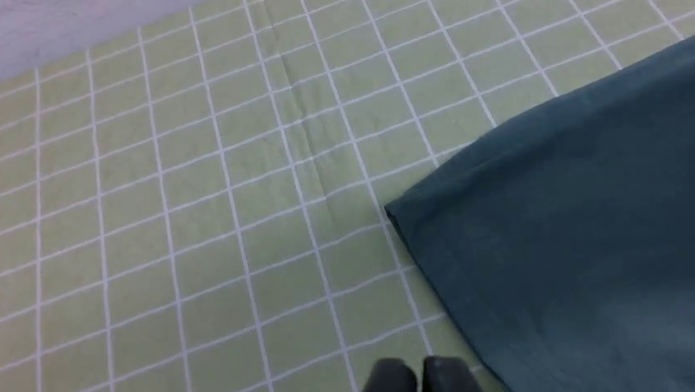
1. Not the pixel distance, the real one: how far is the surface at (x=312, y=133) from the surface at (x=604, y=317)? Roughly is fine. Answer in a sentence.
The straight-line distance between the surface at (x=312, y=133) and the surface at (x=604, y=317) is 10 inches.
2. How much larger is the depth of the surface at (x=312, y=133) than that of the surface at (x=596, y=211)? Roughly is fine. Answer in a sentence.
The offset in depth of the surface at (x=312, y=133) relative to the surface at (x=596, y=211) is 5 inches.
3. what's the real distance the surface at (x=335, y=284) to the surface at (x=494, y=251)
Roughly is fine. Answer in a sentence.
Measured in 3D, the distance from the surface at (x=335, y=284) to the surface at (x=494, y=251) is 4 inches.
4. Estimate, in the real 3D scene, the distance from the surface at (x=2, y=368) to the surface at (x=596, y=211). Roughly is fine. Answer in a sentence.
The surface at (x=2, y=368) and the surface at (x=596, y=211) are 15 inches apart.
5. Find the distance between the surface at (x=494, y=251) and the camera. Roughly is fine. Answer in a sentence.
The depth of the surface at (x=494, y=251) is 17 inches.
